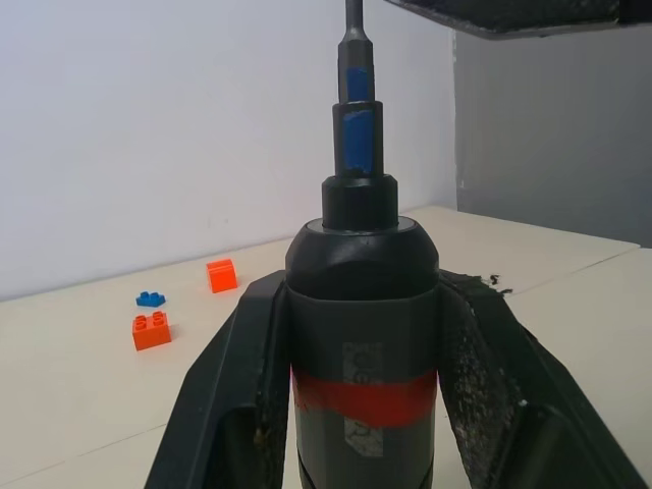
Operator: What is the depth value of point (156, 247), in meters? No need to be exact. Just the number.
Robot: 0.61
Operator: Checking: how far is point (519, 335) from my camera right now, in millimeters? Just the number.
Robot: 66
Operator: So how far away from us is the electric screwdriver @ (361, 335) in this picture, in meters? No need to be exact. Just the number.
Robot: 0.08
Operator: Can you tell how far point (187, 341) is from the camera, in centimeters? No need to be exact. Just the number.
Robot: 38
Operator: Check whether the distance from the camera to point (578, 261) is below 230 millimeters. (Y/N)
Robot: N
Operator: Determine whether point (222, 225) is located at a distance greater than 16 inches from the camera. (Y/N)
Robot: Y
